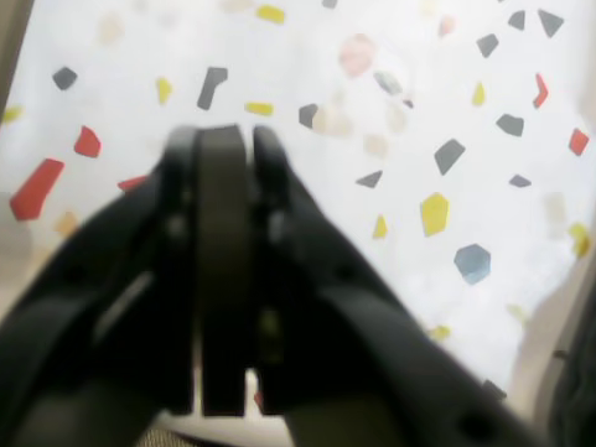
If you measured from the camera, would the spot at pixel x=301, y=219 or the spot at pixel x=327, y=136 be closer?
Answer:
the spot at pixel x=301, y=219
Which one is farther, camera-wise: the spot at pixel x=367, y=193 or the spot at pixel x=139, y=229?
Answer:
the spot at pixel x=367, y=193
How far back from the lens is the spot at pixel x=378, y=411? A rough figure will do. Spell it out.
Answer:
seven centimetres
What is the depth value of the spot at pixel x=84, y=398? A rough figure will do. Spell it out.
Answer:
eight centimetres
How much is the distance from the spot at pixel x=367, y=193 to the spot at pixel x=139, y=229? A rough figure will do. Spell it out.
Answer:
fifteen centimetres
